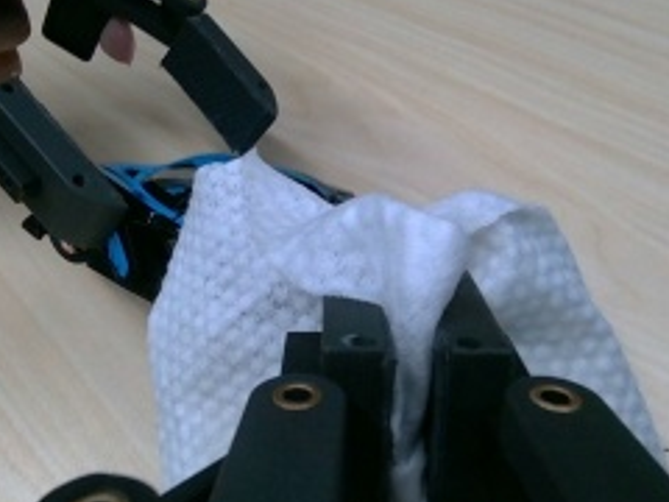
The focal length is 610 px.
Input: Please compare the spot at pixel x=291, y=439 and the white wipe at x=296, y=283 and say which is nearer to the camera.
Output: spot at pixel x=291, y=439
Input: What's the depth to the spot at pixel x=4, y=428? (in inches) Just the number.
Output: 6.8
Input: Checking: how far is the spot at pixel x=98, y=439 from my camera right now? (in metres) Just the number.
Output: 0.168
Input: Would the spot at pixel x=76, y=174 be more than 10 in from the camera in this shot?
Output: No
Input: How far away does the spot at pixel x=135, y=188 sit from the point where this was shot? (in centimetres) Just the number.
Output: 17.3
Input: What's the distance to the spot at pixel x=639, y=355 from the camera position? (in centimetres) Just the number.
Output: 16.3
